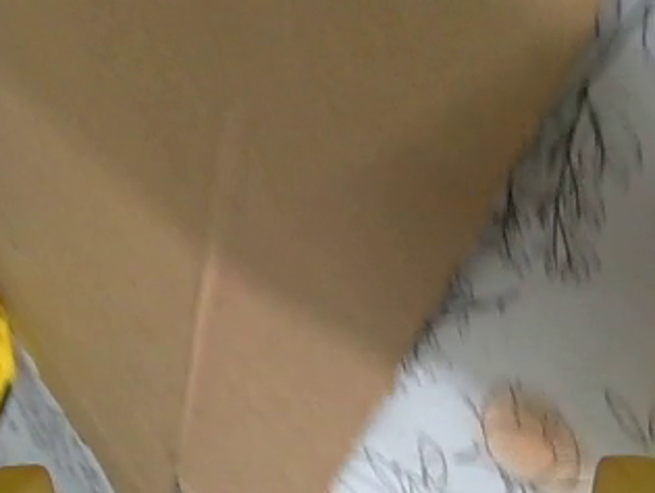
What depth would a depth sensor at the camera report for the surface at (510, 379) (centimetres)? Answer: 11.3 centimeters
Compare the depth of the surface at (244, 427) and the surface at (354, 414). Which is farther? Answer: the surface at (244, 427)
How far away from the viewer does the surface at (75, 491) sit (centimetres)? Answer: 37.5 centimeters
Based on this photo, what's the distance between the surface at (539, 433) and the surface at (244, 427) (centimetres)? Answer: 9.2 centimeters
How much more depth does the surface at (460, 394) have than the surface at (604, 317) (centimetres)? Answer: 2.8 centimeters
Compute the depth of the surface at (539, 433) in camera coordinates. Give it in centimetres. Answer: 11.3 centimeters
